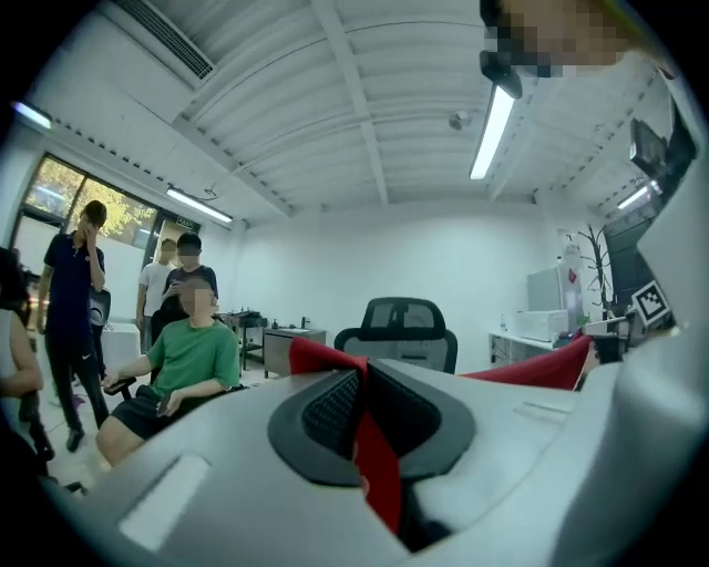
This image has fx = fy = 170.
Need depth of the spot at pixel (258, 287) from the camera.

2.77 metres.

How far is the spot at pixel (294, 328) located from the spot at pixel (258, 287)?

1.10 metres.

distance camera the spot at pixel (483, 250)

1.94 metres.

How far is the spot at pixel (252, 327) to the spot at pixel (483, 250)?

3.62 metres.

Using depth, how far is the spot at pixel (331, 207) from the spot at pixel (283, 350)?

2.34 metres.

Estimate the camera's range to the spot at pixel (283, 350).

2.04 metres.

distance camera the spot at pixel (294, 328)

2.40 metres.

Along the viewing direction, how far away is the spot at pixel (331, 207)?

2.67 metres.

